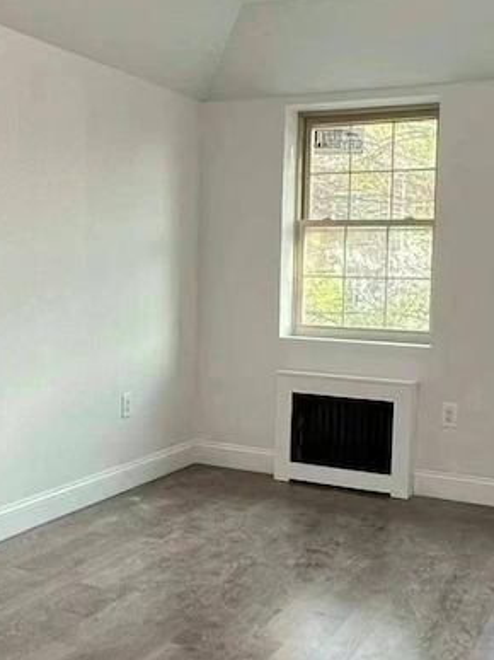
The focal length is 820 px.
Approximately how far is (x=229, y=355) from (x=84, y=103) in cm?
179

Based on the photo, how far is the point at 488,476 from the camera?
4435mm

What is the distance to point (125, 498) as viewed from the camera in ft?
14.5

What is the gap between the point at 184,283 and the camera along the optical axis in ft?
16.5

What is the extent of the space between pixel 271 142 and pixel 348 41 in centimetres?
80

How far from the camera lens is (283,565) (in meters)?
3.48

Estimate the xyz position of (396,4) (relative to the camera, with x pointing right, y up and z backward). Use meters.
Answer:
(0.74, 1.61, -4.02)

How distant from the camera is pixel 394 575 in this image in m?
3.40

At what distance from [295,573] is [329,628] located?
519 mm

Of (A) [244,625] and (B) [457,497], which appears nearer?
(A) [244,625]

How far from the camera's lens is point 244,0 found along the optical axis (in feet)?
13.8

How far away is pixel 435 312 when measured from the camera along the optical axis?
4520mm

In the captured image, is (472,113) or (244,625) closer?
(244,625)

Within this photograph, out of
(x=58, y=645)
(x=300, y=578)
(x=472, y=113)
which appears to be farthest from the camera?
(x=472, y=113)

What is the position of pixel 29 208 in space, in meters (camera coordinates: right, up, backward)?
(-1.00, 0.56, -3.77)

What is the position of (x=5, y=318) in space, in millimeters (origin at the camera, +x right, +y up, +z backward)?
(-1084, 55, -3690)

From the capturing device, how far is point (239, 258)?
502cm

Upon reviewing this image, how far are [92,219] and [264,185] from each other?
1194 mm

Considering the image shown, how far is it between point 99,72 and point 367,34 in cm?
140

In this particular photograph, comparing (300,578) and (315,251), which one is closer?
(300,578)

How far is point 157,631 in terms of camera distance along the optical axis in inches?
111

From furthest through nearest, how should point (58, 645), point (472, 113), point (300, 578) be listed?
point (472, 113)
point (300, 578)
point (58, 645)

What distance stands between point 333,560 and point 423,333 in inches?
62.5
